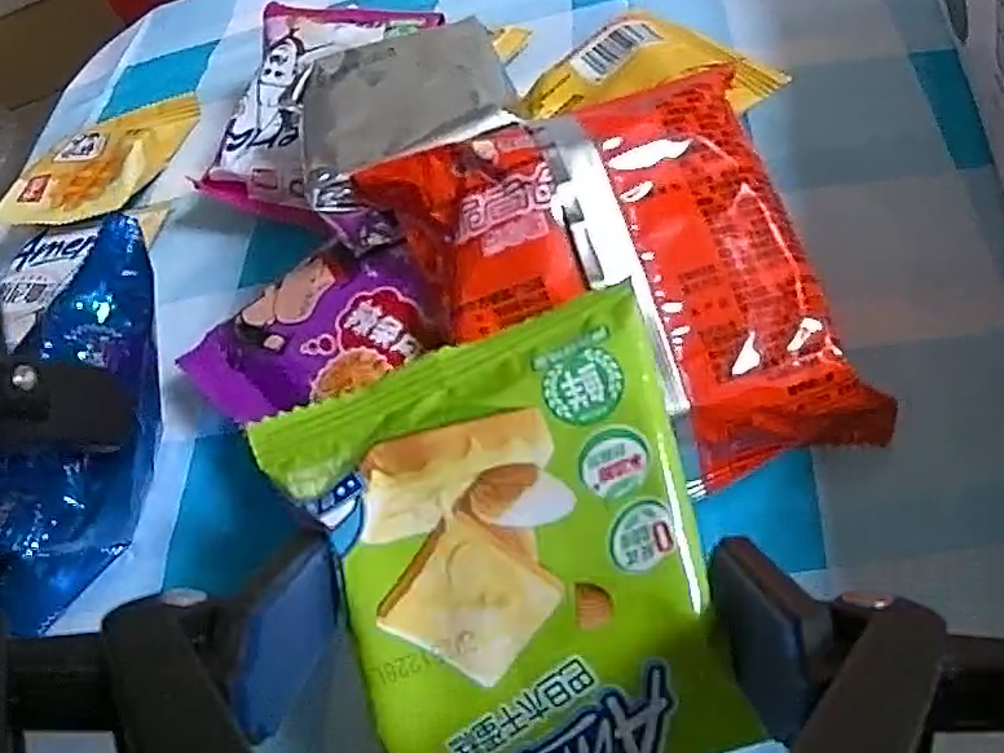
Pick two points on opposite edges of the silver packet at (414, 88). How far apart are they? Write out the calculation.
True size ≈ 5.7 cm
Endpoints: (297, 137), (497, 54)
Size in pixels = √((497 - 297)² + (137 - 54)²) = 217 px
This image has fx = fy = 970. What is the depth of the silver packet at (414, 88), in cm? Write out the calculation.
Distance = focal length × true size / size in pixels = 970 × 5.7 / 217 = 25.5 cm
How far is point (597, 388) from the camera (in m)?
0.13
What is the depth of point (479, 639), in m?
0.12
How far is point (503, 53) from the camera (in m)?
0.32
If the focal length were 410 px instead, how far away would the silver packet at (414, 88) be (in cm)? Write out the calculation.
Distance = focal length × true size / size in pixels = 410 × 5.7 / 217 = 10.8 cm
